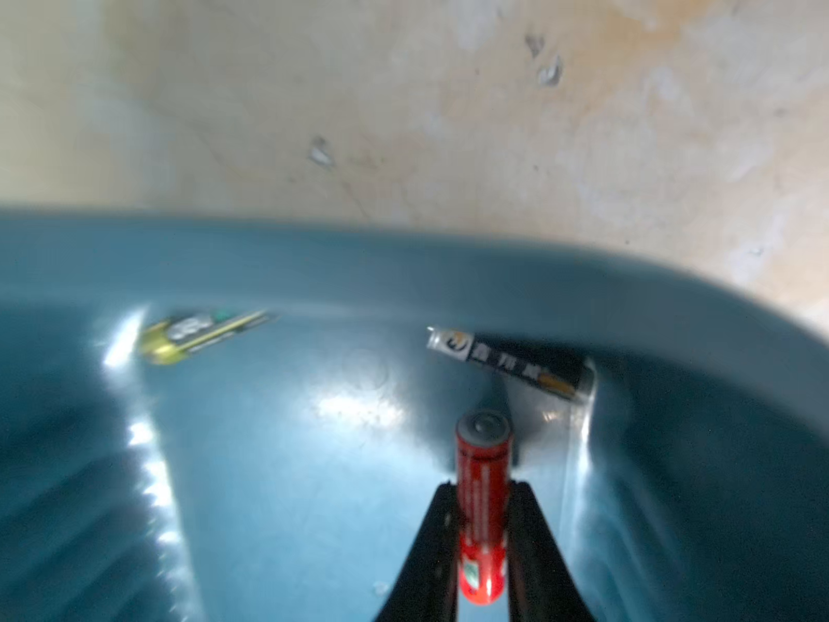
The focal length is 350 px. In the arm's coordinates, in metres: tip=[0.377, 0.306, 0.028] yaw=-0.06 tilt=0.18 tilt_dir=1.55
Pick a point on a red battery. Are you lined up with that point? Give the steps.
Red battery: at (484, 452)
Spot straight below the gripper: (484, 507)
Gap right in the image: about -0.001 m
Gap up in the image: about 0.025 m
Image right, in the arm's axes = (cos(yaw), sin(yaw)) = (cos(-0.06), sin(-0.06)) = (0.998, -0.060)
Image up, in the arm's axes = (-sin(yaw), cos(yaw)) = (0.060, 0.998)
Move = gap right * image right + gap up * image up = -0.001 * (0.998, -0.060) + 0.025 * (0.060, 0.998) = (0.001, 0.025) m
Goal = tip + move = (0.377, 0.306) + (0.001, 0.025) = (0.378, 0.331) m
Distance to move = sqrt(0.001^2 + 0.025^2) = 0.025 m
Lined up (within 0.02 m)? 0.025 >= 0.02, so no
